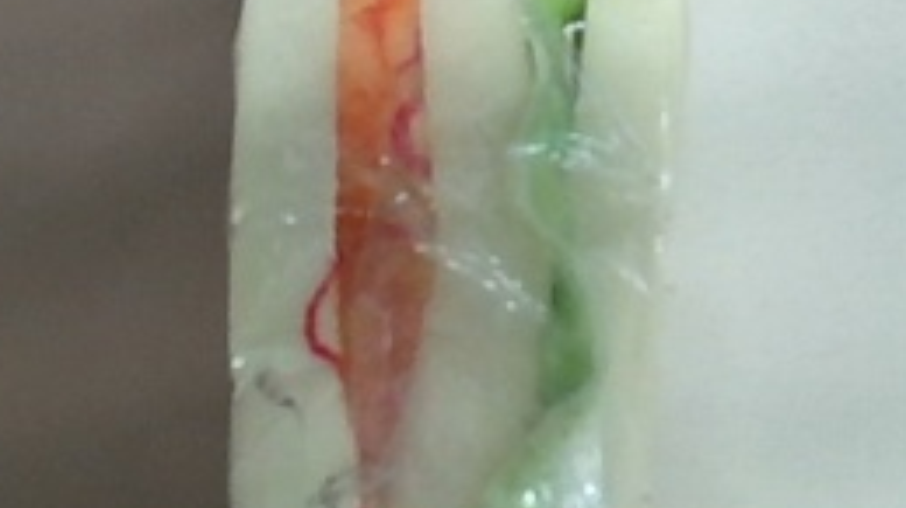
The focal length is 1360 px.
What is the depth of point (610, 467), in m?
0.138
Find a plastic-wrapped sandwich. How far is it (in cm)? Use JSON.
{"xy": [466, 33], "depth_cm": 15.8}
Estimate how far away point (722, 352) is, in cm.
30.3
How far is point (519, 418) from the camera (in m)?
0.137
